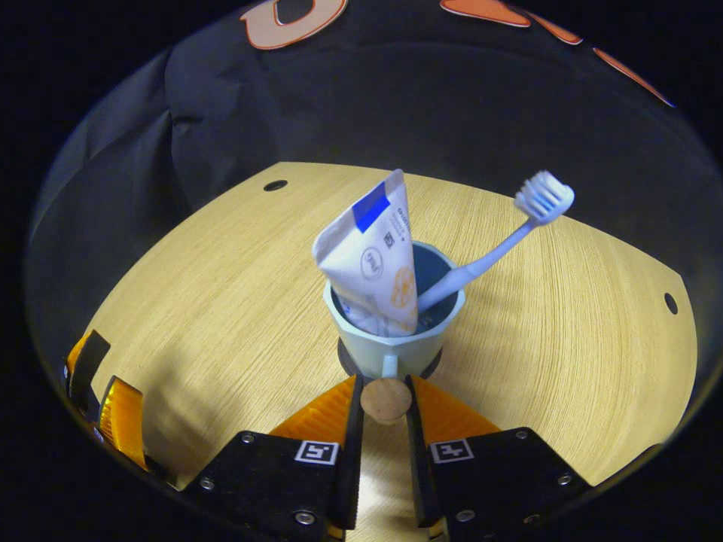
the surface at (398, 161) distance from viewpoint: 43.5 cm
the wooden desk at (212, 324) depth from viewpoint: 27.5 cm
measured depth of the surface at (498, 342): 21.2 cm
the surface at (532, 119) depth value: 21.2 cm
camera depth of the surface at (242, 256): 36.0 cm
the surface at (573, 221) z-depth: 30.9 cm
